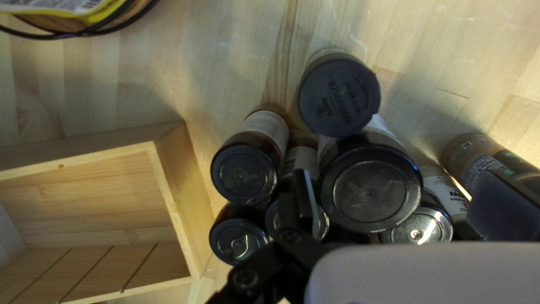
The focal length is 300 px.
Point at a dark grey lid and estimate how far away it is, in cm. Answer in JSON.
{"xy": [339, 96], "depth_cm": 15.3}
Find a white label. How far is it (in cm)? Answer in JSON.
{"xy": [445, 190], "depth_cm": 23.2}
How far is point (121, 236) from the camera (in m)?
0.355
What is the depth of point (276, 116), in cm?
24.9
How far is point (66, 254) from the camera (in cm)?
36.5
